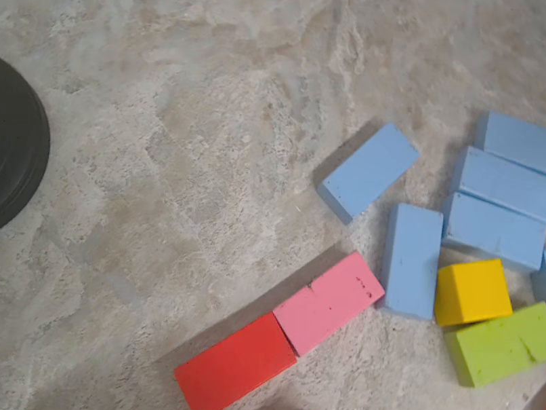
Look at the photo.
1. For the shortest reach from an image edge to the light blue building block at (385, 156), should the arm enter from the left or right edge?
right
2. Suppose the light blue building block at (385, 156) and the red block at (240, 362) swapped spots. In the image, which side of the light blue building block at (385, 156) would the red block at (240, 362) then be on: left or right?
right
